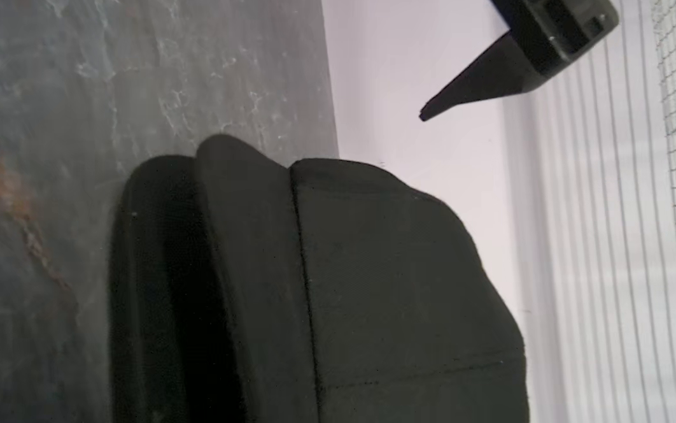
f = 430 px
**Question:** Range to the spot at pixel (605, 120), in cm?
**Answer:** About 44 centimeters.

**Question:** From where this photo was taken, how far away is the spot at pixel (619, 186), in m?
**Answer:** About 0.43 meters.

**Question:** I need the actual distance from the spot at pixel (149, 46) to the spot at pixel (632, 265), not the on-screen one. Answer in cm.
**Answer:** About 43 centimeters.

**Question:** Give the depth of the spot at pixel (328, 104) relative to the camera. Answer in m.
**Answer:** About 0.45 meters.

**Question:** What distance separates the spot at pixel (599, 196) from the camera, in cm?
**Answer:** About 43 centimeters.

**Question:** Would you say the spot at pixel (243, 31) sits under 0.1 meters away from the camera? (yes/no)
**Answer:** No.

